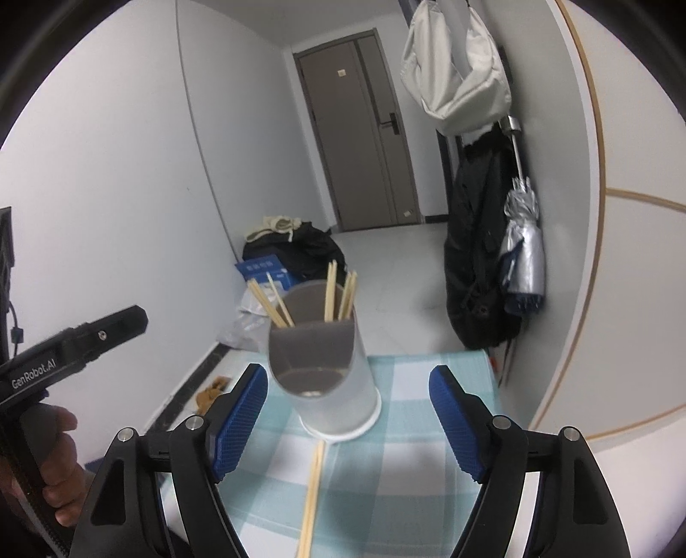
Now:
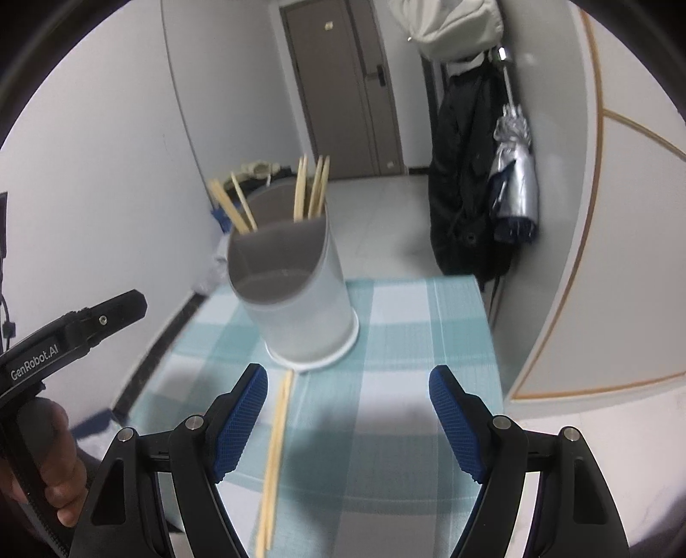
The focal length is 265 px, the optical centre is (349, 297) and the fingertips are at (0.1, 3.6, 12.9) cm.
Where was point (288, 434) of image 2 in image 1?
[321, 494]
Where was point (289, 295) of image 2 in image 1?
[324, 390]
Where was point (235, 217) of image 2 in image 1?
[270, 311]
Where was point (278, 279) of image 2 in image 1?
[314, 373]
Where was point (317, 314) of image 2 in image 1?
[347, 401]
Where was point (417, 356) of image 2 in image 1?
[433, 430]
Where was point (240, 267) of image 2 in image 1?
[280, 362]
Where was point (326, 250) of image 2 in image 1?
[355, 349]
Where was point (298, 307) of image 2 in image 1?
[331, 398]
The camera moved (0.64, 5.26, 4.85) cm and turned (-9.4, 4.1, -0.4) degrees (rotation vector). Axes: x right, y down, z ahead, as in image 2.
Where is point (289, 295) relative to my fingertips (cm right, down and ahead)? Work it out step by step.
Match in image 1: (324, 390)
Lens distortion: too large to triangulate
Depth: about 21.7 cm
Right of the camera = (x - centre x) * depth / focal length = (289 - 349) * 21.7 / 265 = -4.9 cm
Down from the camera = (y - centre y) * depth / focal length = (295 - 297) * 21.7 / 265 = -0.2 cm
From the fingertips = (right, down, depth) - fingertips = (-4.9, -0.2, 21.7) - (0.1, 3.6, 12.9) = (-5.0, -3.8, 8.8) cm
Between the fingers? no
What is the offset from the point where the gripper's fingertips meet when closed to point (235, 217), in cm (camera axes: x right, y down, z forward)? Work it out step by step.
Match in image 1: (270, 311)
Lens distortion: too large to triangulate
Depth: about 25.4 cm
Right of the camera: about -12.2 cm
Down from the camera: about -8.4 cm
From the fingertips = (right, down, depth) - fingertips = (-12.2, -8.4, 25.4) - (0.1, 3.6, 12.9) = (-12.3, -12.0, 12.5) cm
Between the fingers? no
